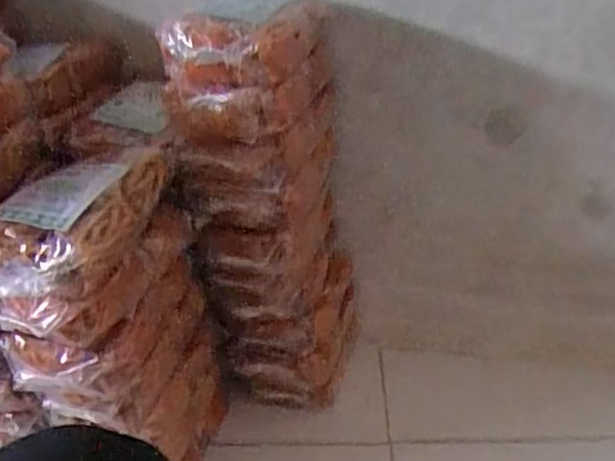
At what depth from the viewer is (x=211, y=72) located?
596mm

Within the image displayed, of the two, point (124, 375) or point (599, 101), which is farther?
point (599, 101)

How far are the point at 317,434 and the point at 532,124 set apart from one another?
463mm

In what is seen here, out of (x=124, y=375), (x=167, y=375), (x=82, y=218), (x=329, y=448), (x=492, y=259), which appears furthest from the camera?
(x=492, y=259)

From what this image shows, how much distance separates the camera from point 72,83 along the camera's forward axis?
2.536 ft

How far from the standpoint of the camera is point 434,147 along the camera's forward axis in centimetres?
81.3

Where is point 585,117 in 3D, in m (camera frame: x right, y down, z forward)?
(0.323, -0.132, 0.752)

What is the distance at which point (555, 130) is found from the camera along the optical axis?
774mm

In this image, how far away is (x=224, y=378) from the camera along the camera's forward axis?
0.828m

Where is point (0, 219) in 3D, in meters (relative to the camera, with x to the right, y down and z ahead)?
(-0.274, -0.010, 0.564)

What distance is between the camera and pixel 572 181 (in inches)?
31.71

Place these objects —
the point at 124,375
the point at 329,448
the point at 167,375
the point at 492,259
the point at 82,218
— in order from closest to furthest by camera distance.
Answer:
the point at 82,218, the point at 124,375, the point at 167,375, the point at 329,448, the point at 492,259

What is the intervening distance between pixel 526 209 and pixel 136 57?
54.1 cm

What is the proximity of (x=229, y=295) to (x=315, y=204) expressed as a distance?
0.150 meters

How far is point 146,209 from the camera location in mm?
635

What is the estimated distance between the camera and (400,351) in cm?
93.7

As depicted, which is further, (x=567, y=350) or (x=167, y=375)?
(x=567, y=350)

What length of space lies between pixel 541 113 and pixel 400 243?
25.5cm

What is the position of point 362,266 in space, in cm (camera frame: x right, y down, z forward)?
(7.9, 5.2, 92.3)

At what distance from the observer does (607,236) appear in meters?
0.820

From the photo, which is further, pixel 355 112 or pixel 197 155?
pixel 355 112

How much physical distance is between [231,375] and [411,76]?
17.08 inches

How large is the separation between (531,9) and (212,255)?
43.8 cm
